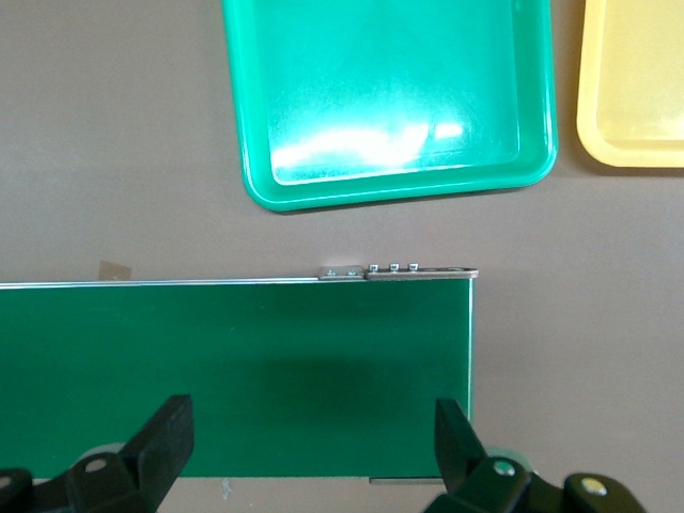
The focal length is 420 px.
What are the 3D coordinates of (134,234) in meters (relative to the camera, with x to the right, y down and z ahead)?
(-0.188, -0.021, 0.367)

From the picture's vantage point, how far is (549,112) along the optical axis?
1.059 feet

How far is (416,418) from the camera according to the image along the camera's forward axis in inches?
11.98

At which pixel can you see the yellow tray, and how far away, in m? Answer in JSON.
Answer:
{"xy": [635, 86], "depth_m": 0.337}

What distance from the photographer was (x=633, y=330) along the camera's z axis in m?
0.361

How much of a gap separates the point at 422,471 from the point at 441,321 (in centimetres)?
11.6

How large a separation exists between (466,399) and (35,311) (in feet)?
1.062

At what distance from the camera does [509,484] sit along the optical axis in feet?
0.320

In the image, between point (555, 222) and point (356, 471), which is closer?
point (356, 471)

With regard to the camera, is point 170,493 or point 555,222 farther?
point 170,493

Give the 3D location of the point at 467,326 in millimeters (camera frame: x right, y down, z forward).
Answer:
(89, 49, 299)

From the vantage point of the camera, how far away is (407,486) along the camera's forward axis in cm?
38.4

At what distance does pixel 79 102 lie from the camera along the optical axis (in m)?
0.357

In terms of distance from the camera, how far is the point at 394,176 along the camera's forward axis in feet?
1.145

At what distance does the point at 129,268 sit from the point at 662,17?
1.622 feet

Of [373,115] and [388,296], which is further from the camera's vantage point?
[373,115]

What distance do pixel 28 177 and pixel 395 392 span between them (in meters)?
0.368

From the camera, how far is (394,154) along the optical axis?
351mm
